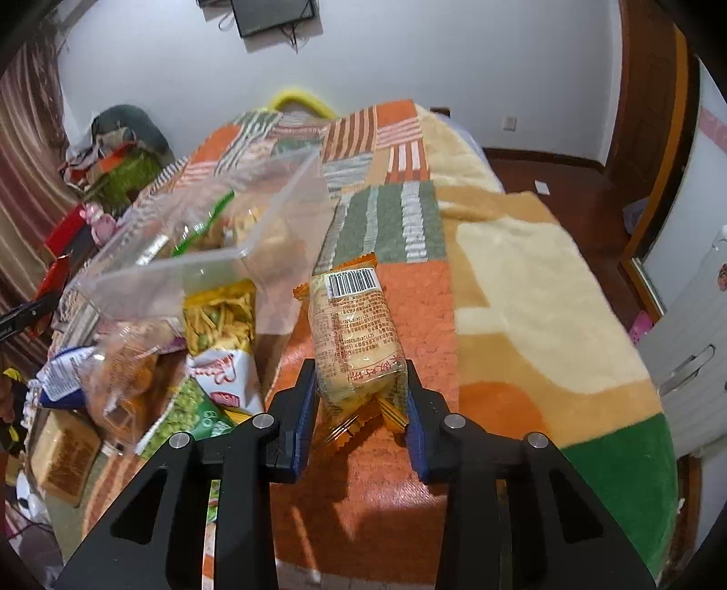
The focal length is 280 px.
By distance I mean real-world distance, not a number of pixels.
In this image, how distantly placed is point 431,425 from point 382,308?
0.179 ft

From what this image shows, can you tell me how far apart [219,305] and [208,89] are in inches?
67.66

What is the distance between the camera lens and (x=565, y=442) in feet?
0.29

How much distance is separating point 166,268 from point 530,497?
0.20 metres

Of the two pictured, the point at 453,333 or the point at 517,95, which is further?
the point at 517,95

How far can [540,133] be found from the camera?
1.27 meters

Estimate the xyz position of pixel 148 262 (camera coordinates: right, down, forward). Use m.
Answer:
(-0.225, -0.043, 0.243)

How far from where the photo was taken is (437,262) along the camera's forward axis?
18.6 centimetres

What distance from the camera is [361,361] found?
0.10 m

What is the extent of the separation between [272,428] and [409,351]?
0.09m

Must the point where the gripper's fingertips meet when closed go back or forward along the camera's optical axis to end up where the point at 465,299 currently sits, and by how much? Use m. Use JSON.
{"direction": "forward", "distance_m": 0.034}

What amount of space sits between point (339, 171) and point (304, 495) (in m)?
0.50

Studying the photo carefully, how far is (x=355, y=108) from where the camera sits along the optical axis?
1289mm

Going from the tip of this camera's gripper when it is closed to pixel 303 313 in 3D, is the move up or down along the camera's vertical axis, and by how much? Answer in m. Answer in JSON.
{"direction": "up", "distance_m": 0.028}

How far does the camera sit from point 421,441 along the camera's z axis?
0.236 ft

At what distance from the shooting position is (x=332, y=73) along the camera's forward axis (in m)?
1.12

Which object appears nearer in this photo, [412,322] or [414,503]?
[414,503]

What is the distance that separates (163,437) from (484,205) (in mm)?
299

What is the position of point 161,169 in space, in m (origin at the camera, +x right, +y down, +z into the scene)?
(-1.298, -0.885, 1.398)

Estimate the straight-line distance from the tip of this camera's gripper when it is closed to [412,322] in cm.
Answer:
5.0

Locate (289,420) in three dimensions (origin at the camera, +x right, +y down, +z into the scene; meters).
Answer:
(-0.020, 0.037, 0.080)

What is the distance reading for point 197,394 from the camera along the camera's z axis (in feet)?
0.41

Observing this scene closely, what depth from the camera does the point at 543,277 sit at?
17.1 centimetres

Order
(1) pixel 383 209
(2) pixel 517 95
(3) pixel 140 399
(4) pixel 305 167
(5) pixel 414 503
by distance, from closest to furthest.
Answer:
(5) pixel 414 503
(3) pixel 140 399
(4) pixel 305 167
(1) pixel 383 209
(2) pixel 517 95

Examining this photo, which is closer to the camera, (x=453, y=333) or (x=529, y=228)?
(x=453, y=333)

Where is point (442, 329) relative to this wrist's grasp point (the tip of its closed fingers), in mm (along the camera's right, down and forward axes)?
(47, -21, 22)

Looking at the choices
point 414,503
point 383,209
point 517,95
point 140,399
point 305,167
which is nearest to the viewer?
point 414,503
